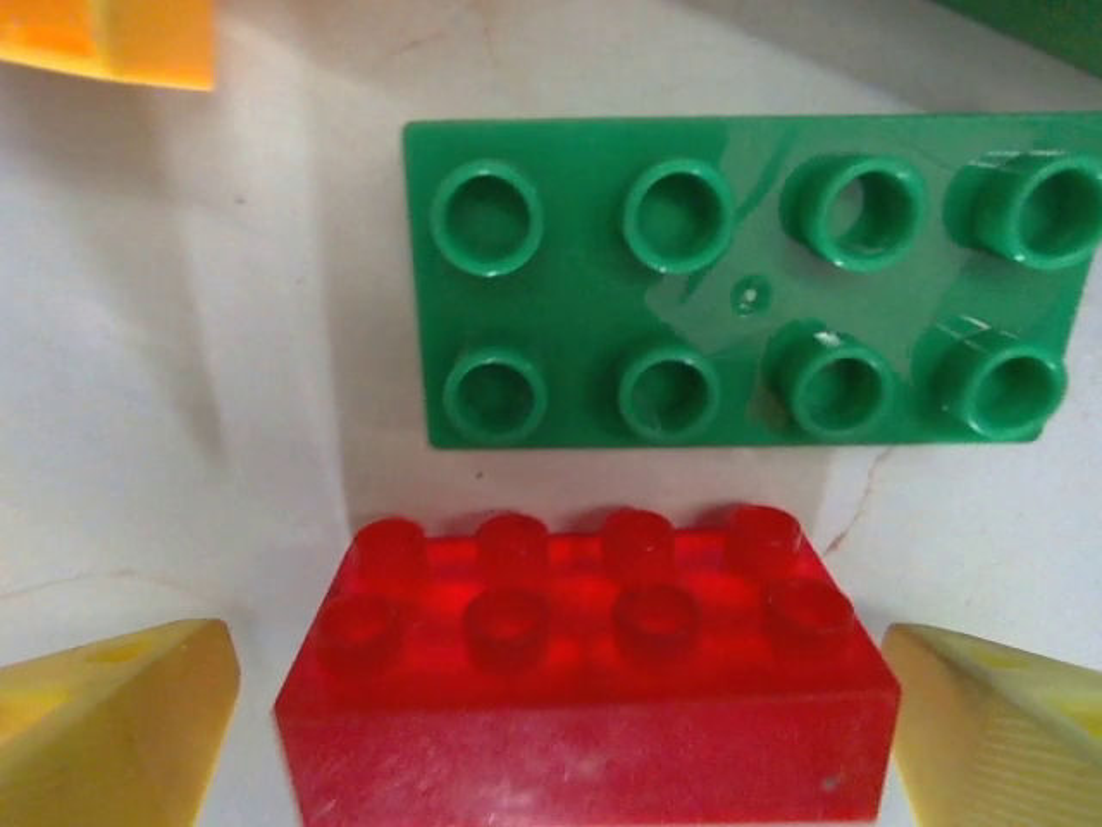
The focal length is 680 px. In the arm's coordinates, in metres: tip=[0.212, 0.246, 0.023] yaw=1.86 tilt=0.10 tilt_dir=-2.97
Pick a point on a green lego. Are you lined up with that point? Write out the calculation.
Green lego: at (1061, 26)
Spot straight below the gripper: (557, 655)
Offset right in the picture ≈ 0.050 m
Offset up in the picture ≈ 0.078 m
Picture right, in the arm's axes = (cos(yaw), sin(yaw)) = (cos(1.86), sin(1.86)) = (-0.285, 0.958)
Picture up, in the arm's axes = (-sin(yaw), cos(yaw)) = (-0.958, -0.285)
Move = offset right × picture right + offset up × picture up = 0.050 × (-0.285, 0.958) + 0.078 × (-0.958, -0.285) = (-0.089, 0.026) m
Target = tip + move = (0.212, 0.246) + (-0.089, 0.026) = (0.123, 0.272) m
Distance to move = √((-0.089)² + 0.026²) = 0.093 m
Lined up (within 0.02 m)? 0.093 ≥ 0.02, so no
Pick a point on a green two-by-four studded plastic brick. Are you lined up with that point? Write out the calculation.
Green two-by-four studded plastic brick: at (675, 279)
Spot straight below the gripper: (557, 655)
Offset right in the picture ≈ 0.010 m
Offset up in the picture ≈ 0.054 m
Picture right, in the arm's axes = (cos(yaw), sin(yaw)) = (cos(1.86), sin(1.86)) = (-0.285, 0.958)
Picture up, in the arm's axes = (-sin(yaw), cos(yaw)) = (-0.958, -0.285)
Move = offset right × picture right + offset up × picture up = 0.010 × (-0.285, 0.958) + 0.054 × (-0.958, -0.285) = (-0.055, -0.006) m
Target = tip + move = (0.212, 0.246) + (-0.055, -0.006) = (0.157, 0.240) m
Distance to move = √((-0.055)² + (-0.006)²) = 0.055 m
Lined up (within 0.02 m)? 0.055 ≥ 0.02, so no
